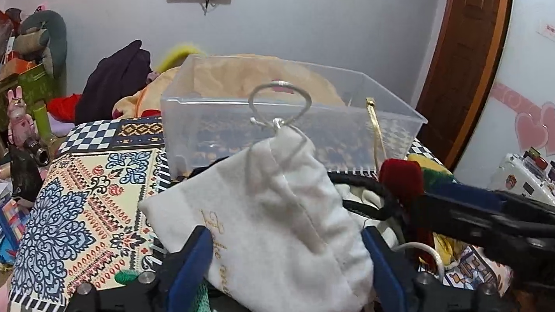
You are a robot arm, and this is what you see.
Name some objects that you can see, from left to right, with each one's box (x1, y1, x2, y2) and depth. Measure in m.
- dark purple cloth: [75, 40, 151, 124], 0.652 m
- clear plastic bin: [161, 56, 427, 178], 0.179 m

